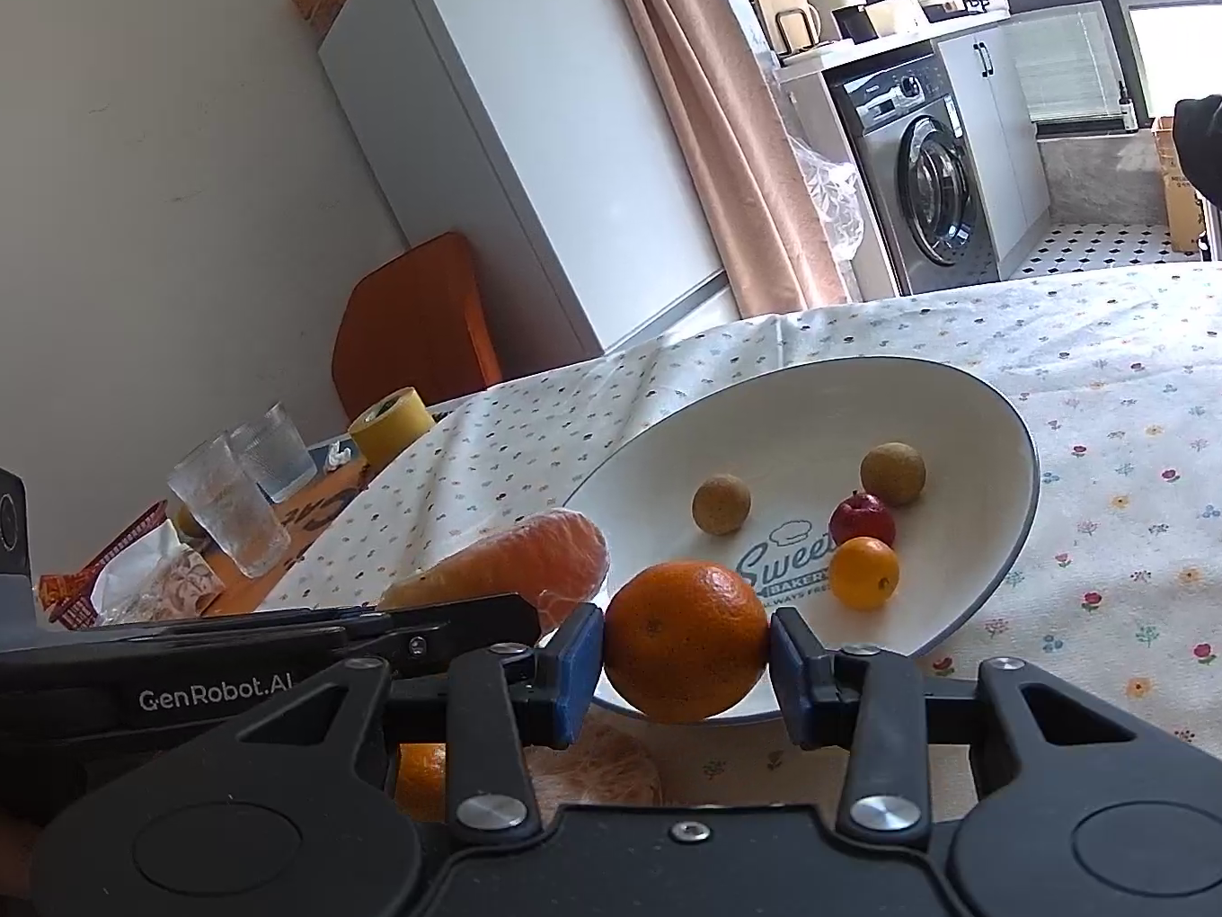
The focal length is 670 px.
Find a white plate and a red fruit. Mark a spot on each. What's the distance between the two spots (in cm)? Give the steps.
White plate: pixel (792, 430), depth ~ 32.4 cm
Red fruit: pixel (862, 515), depth ~ 24.5 cm
Difference in the image plane ~ 3.8 cm
Depth difference = 32.4 - 24.5 = 7.9 cm
Total distance = sqrt(difference in the image plane**2 + depth difference**2) = sqrt(3.8**2 + 7.9**2) = 8.8 cm
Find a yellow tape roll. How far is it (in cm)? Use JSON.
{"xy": [398, 422], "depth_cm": 59.1}
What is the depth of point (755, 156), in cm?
119.6
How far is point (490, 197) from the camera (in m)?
1.042
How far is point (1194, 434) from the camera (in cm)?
22.6
